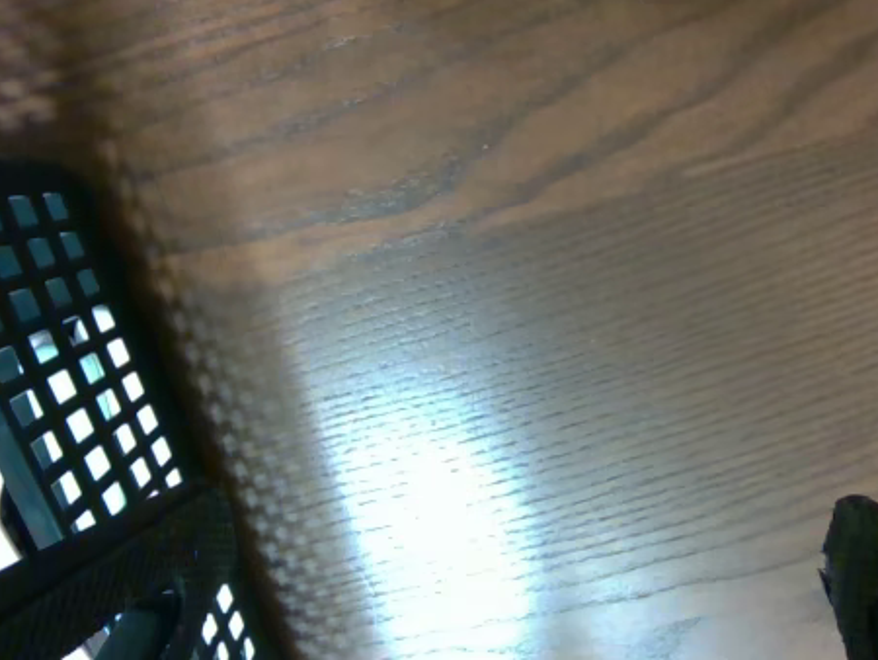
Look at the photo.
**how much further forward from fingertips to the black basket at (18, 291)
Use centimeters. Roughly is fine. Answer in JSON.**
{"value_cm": 8}

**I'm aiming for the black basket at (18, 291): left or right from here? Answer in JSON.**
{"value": "left"}

